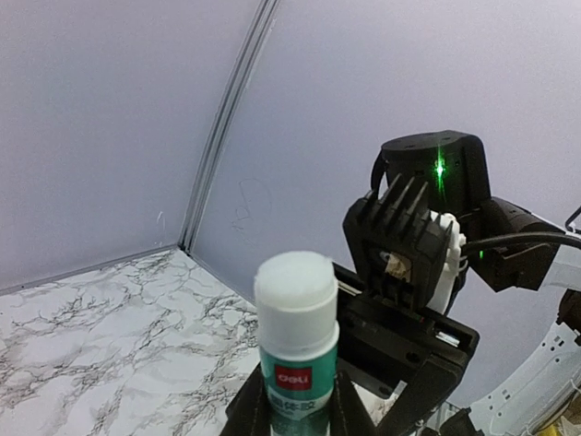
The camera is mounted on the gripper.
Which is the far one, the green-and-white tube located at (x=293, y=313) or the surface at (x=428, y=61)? the surface at (x=428, y=61)
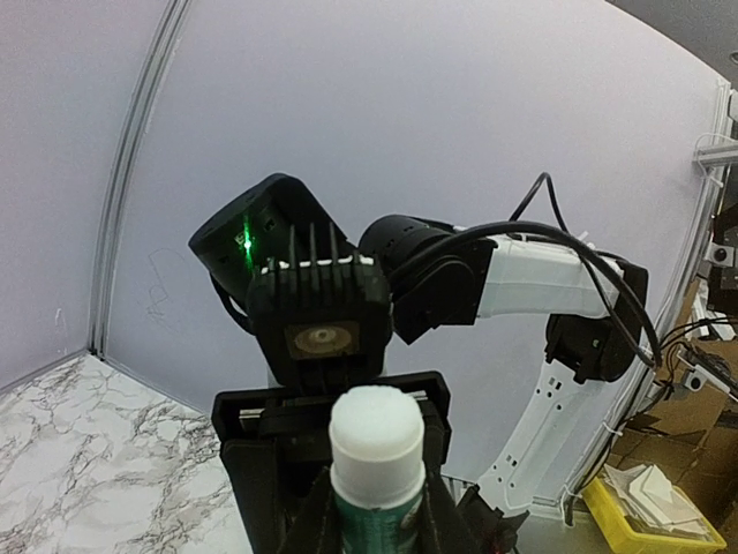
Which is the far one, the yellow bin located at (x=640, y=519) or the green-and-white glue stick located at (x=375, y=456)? the yellow bin
